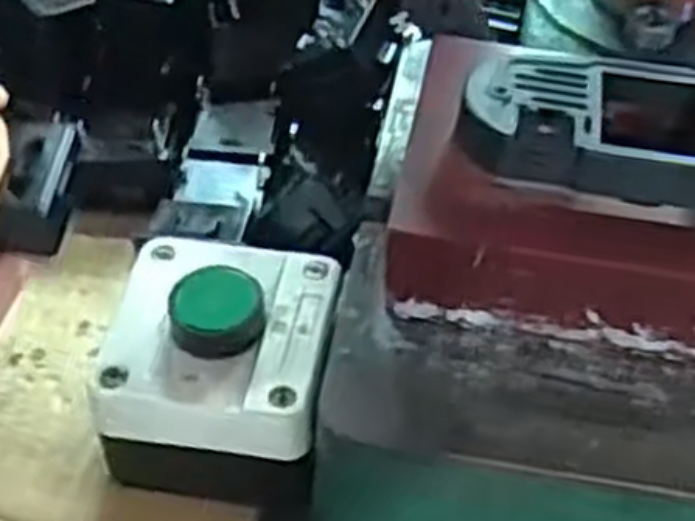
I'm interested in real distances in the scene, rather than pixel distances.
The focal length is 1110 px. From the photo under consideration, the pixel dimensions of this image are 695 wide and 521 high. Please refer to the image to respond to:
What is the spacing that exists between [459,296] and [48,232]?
0.442 feet

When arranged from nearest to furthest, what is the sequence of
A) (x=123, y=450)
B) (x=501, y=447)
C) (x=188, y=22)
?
(x=501, y=447)
(x=123, y=450)
(x=188, y=22)

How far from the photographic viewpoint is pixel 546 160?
31.5 cm

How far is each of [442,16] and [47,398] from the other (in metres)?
0.21

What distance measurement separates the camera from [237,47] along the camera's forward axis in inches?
18.03

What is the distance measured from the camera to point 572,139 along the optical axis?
1.027 ft

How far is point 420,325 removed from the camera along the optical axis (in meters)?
0.34

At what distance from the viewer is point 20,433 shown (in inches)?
14.77

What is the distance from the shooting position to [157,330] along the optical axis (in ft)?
1.14

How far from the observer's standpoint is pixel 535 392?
31.9cm

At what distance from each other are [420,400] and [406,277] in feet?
0.12

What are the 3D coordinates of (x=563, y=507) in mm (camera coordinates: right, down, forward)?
(62, 71, 315)

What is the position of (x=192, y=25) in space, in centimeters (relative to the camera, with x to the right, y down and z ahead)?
(-6.1, -9.3, 44.3)

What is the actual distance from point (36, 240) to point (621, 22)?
24.0 centimetres

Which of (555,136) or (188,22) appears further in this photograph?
(188,22)

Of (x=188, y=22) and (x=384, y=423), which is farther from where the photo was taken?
(x=188, y=22)

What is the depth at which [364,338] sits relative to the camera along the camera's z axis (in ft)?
1.09

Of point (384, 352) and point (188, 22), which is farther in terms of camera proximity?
point (188, 22)

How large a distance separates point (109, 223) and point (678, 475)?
0.790ft

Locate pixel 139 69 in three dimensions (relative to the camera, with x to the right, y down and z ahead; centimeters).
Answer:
(-8.1, -7.4, 43.7)

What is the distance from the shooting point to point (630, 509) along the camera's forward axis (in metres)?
0.31

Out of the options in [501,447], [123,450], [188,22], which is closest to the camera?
[501,447]

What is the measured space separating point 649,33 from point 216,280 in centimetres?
20.5
